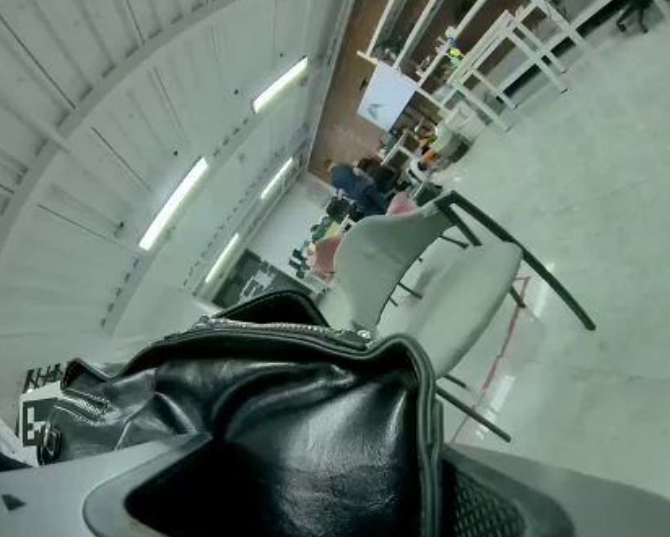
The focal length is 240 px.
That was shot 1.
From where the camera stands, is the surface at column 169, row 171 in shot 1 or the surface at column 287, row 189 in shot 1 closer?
the surface at column 169, row 171 in shot 1

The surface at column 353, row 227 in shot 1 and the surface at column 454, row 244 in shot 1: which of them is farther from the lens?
the surface at column 454, row 244 in shot 1

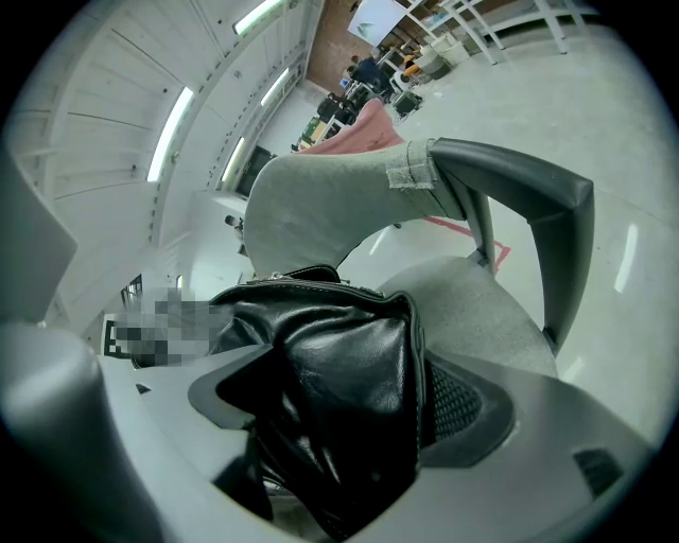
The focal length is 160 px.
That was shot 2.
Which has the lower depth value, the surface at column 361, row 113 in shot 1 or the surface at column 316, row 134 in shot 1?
the surface at column 361, row 113 in shot 1

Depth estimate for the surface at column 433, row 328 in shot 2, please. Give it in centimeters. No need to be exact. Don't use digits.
twenty-three centimetres

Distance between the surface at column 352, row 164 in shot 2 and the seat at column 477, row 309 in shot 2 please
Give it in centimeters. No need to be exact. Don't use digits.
twenty-six centimetres

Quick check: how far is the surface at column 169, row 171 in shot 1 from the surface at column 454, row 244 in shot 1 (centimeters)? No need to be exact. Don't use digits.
three hundred seven centimetres

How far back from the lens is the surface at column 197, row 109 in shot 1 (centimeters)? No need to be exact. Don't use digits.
two hundred forty-two centimetres

